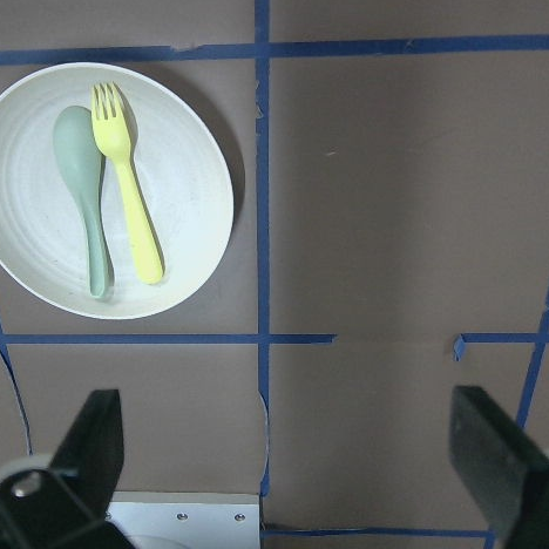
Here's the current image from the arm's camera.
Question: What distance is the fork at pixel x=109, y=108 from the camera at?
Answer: ~39 cm

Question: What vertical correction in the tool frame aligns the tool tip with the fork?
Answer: 10 cm up

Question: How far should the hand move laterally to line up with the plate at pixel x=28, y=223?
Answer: 19 cm to the left

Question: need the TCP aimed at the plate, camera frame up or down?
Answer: up

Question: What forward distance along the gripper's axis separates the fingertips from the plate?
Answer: ~28 cm

